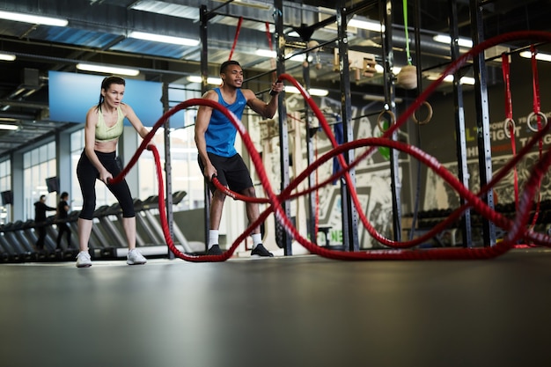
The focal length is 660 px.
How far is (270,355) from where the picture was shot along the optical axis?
1037 millimetres

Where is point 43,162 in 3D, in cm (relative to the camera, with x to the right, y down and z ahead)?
(-832, -76, 2366)

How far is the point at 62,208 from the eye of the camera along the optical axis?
46.5 ft

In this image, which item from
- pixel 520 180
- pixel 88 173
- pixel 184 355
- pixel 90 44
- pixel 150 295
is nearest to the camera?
pixel 184 355

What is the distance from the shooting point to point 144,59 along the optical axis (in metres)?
17.0

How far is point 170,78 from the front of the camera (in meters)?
16.9

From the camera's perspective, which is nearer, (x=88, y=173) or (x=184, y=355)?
(x=184, y=355)

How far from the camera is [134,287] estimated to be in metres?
2.40

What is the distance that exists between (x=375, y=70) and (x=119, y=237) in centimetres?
634

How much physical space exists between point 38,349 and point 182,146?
55.3 ft

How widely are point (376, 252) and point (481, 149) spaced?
4.97ft

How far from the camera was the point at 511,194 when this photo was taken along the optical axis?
14734 mm

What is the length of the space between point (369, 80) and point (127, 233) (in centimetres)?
1134

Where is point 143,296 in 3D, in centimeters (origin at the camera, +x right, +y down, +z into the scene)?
(-41, 35, 204)

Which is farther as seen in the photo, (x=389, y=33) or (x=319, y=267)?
(x=389, y=33)

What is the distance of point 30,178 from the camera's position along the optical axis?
82.7 ft

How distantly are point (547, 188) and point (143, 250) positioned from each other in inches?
337

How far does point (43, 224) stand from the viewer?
1487cm

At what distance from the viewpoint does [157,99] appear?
1212cm

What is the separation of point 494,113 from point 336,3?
33.2ft

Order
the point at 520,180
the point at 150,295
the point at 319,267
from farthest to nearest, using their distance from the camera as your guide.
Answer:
the point at 520,180 > the point at 319,267 > the point at 150,295

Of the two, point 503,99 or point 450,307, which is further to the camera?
point 503,99

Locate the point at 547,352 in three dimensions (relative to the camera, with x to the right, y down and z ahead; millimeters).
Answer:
(394, 244, 954)
